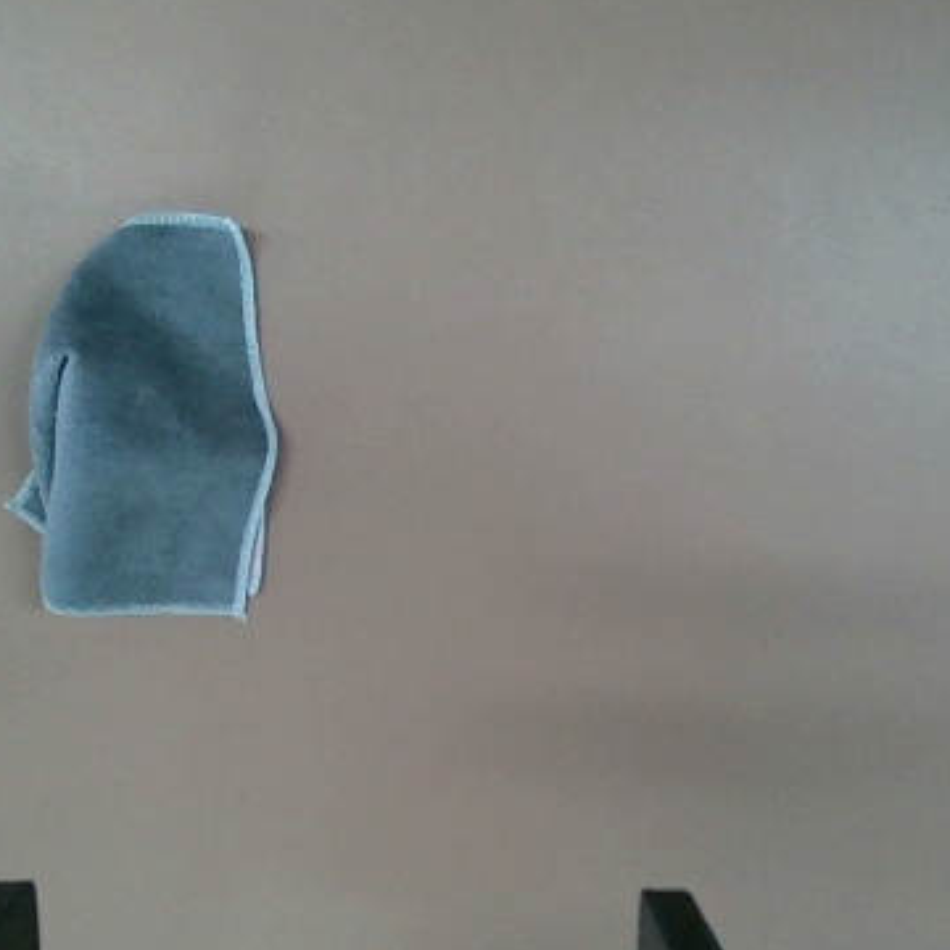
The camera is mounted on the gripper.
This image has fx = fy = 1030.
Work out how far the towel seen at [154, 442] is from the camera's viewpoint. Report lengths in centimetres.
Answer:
53.5 centimetres or so.
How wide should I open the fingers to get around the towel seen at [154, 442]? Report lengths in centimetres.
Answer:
Somewhere near 12.4 centimetres.
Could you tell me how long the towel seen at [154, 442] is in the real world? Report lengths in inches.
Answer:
Estimated 8.5 inches.
